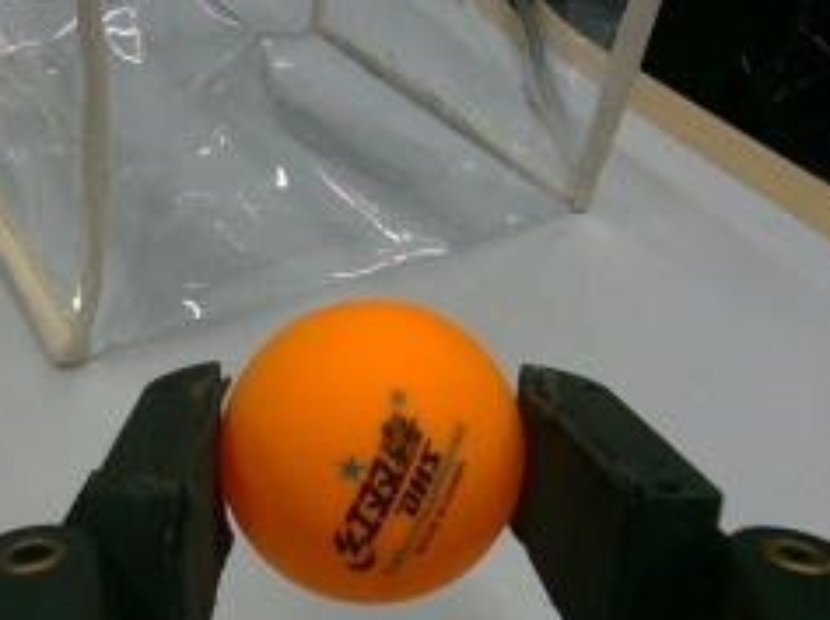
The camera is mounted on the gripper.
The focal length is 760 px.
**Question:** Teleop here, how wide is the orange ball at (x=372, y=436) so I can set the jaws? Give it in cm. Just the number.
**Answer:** 3.3

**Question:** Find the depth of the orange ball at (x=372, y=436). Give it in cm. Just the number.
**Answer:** 7.3

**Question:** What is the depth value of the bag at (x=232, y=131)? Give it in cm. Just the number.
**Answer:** 34.9

